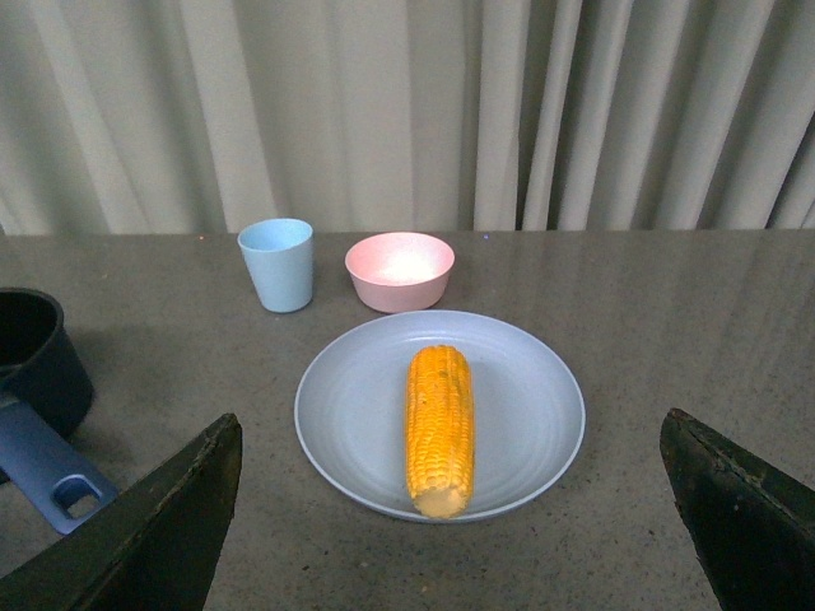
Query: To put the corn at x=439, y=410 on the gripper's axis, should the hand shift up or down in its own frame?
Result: The gripper should go down.
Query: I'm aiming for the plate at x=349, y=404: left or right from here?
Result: Should be left.
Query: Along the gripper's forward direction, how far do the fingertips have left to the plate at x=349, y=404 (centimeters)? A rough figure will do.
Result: Roughly 25 centimeters.
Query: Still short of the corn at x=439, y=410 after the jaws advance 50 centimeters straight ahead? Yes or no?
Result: No.
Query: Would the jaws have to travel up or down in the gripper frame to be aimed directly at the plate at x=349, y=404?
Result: Go down.
